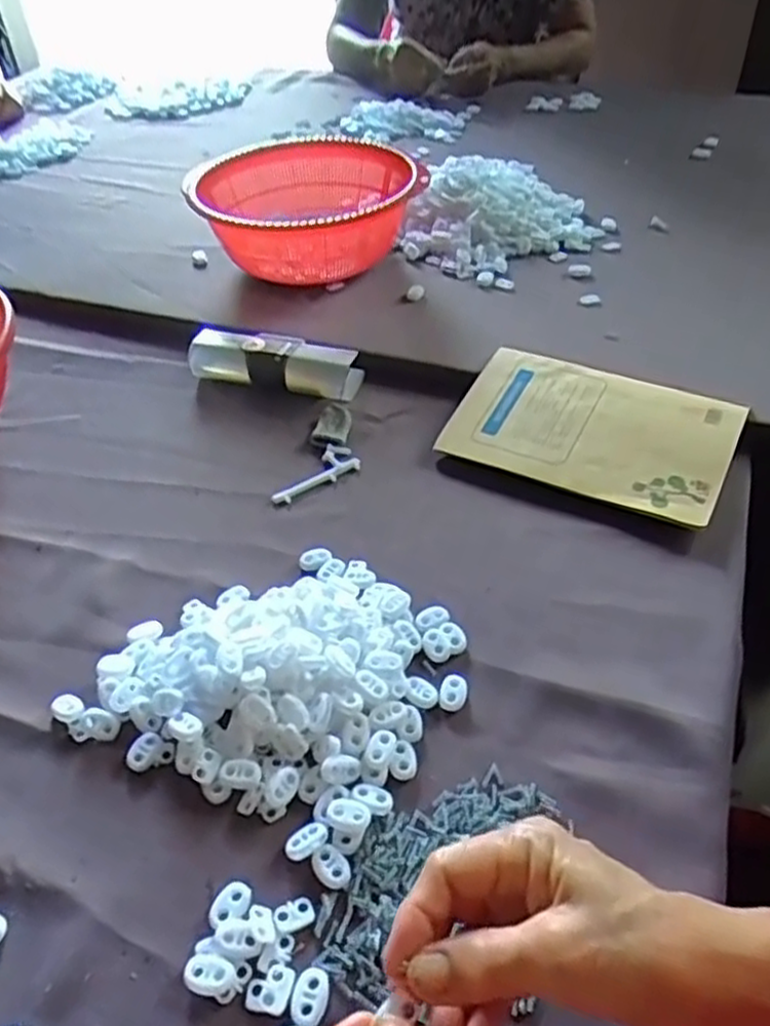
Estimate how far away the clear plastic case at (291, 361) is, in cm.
67.9
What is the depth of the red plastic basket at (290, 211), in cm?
80.1
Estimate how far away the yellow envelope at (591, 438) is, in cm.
58.4
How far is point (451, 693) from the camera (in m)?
0.44
